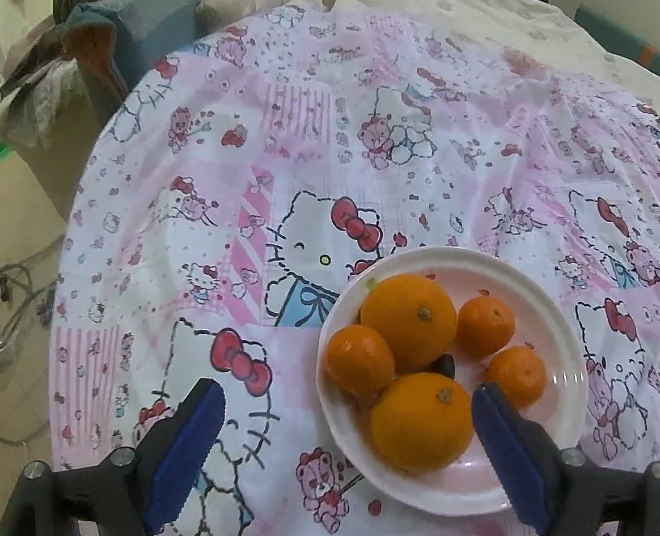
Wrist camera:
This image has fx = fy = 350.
Checking: how far is point column 493, row 414 from my camera right now? Spell it out. Answer: nine centimetres
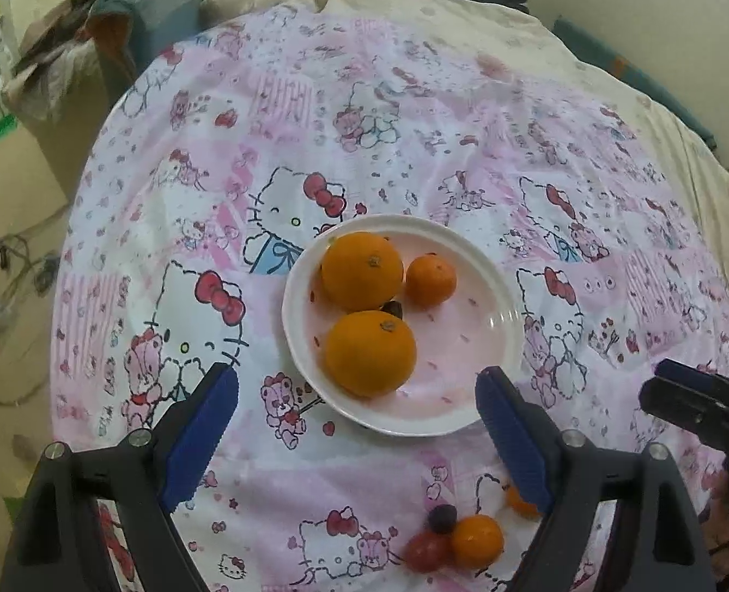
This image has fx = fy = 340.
Checking: how far is point column 317, row 309 from my camera right now? Spell it out. Answer: twenty-six centimetres
